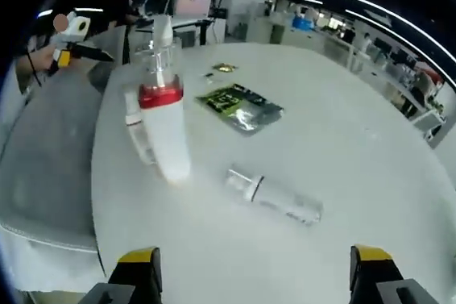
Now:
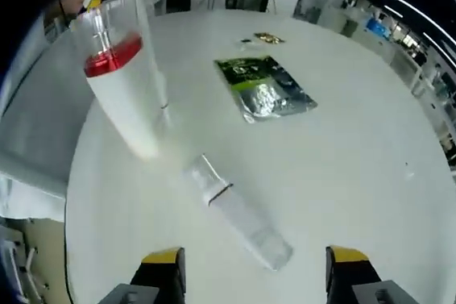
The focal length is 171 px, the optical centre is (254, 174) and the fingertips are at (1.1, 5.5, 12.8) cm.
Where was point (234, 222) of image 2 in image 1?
[277, 200]
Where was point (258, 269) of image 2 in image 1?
[304, 232]
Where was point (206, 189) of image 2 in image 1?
[246, 188]
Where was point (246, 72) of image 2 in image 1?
[224, 101]
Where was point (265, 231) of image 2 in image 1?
[300, 196]
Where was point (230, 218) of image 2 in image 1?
[273, 199]
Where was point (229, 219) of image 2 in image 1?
[272, 200]
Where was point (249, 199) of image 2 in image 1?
[278, 184]
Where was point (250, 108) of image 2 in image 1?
[242, 126]
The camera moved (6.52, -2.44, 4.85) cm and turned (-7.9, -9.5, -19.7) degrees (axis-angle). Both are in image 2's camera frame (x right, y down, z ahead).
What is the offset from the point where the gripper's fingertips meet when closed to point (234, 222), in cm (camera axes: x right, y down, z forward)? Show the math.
Match in image 1: (277, 200)
Lens distortion: small
Corrected for the turn = (277, 200) rotated by (7.9, 9.5, 19.7) degrees = (299, 188)
Shift in x = 299 - 234 = 65 px
Pixels from centre = 299 - 254 = 45 px
Depth = (focal length × move right - pixels from centre × move ahead) / shift = (171 × 6.52 - 45 × 4.85) / 65 = (1114.92 - 218.25) / 65 = 896.67 / 65 = 13.8 cm
Right of the camera ≈ -1.7 cm
Down from the camera ≈ 4.0 cm
From the fingertips = (right, down, depth) - fingertips = (-1.7, 4.0, 13.8) - (1.1, 5.5, 12.8) = (-2.8, -1.5, 1.0) cm
Between the fingers? maybe
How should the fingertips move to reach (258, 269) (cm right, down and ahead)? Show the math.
Match in image 1: (304, 232)
Lens distortion: large, but it has little effect on this depth
Corrected for the turn = (304, 232) rotated by (7.9, 9.5, 19.7) degrees = (314, 228)
Shift in x = 314 - 258 = 56 px
Pixels from centre = 314 - 254 = 60 px
Depth = (focal length × move right - pixels from centre × move ahead) / shift = (171 × 6.52 - 60 × 4.85) / 56 = (1114.92 - 291) / 56 = 823.92 / 56 = 14.7 cm
Right of the camera ≈ 0.3 cm
Down from the camera ≈ 9.2 cm
From the fingertips = (right, down, depth) - fingertips = (0.3, 9.2, 14.7) - (1.1, 5.5, 12.8) = (-0.8, 3.7, 1.9) cm
Between the fingers? no
